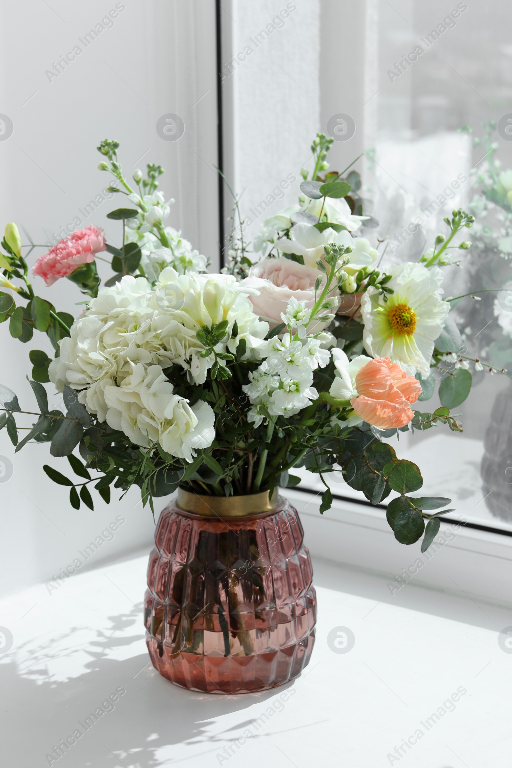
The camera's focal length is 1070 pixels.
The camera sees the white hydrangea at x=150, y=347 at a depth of 0.843 m.
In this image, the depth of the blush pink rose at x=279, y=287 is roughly 0.891 m.
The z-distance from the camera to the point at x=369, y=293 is 0.906 m.
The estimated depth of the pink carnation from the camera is 0.939 m.
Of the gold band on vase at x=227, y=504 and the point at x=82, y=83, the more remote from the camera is the point at x=82, y=83.
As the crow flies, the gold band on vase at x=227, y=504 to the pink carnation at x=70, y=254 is 0.258 m.
